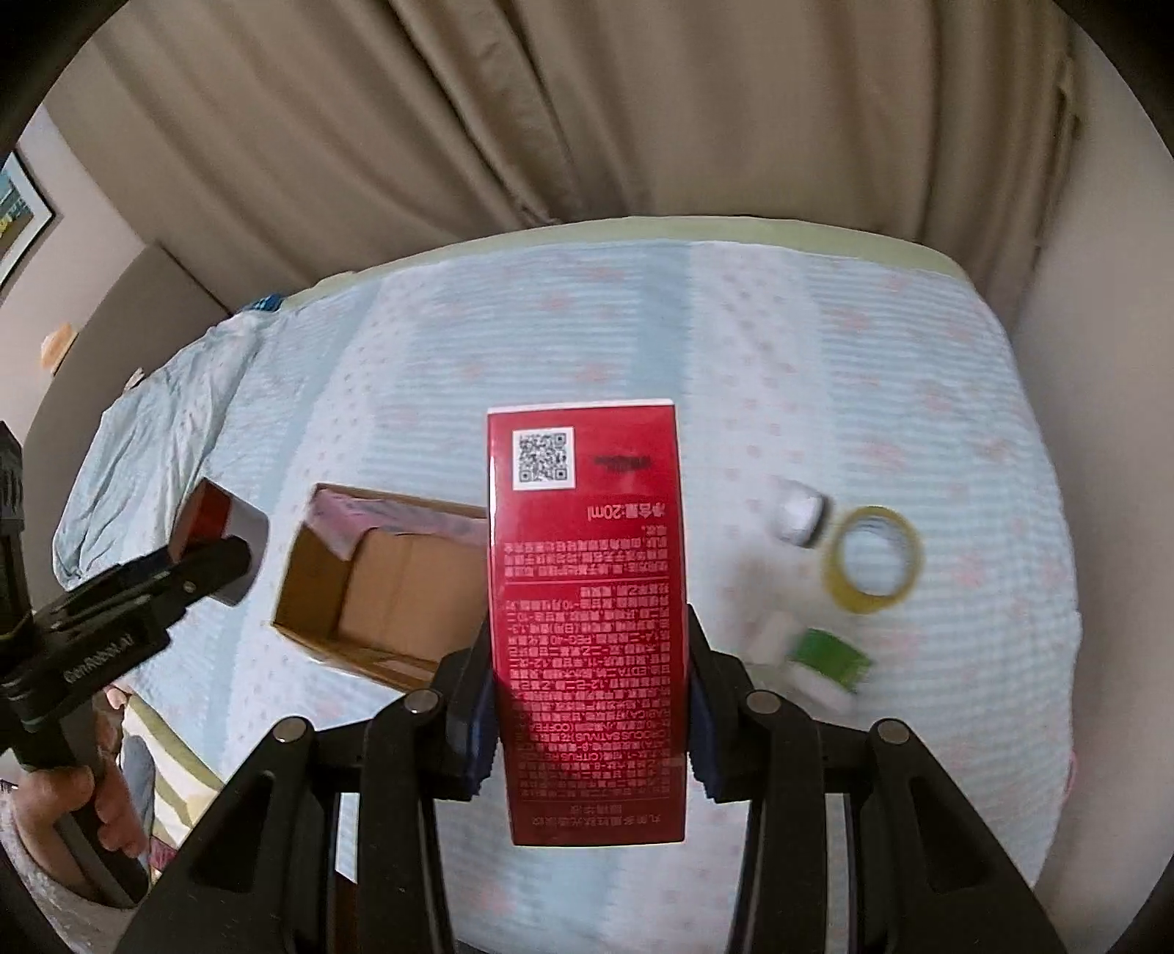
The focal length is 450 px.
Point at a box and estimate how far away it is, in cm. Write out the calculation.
Pixel: (585, 485)
Endpoints: (492, 630), (685, 621)
Apparent span = sqrt((685 - 492)^2 + (630 - 621)^2) = 193 px
True span ≈ 4.0 cm
Distance = focal length * true span / apparent span = 450 * 4.0 / 193 = 9.3 cm
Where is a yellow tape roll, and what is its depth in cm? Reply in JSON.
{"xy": [858, 597], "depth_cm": 34.6}
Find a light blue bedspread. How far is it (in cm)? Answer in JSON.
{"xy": [866, 382], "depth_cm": 45.1}
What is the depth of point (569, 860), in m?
0.324
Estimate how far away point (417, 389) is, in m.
0.607
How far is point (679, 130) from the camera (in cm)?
51.2
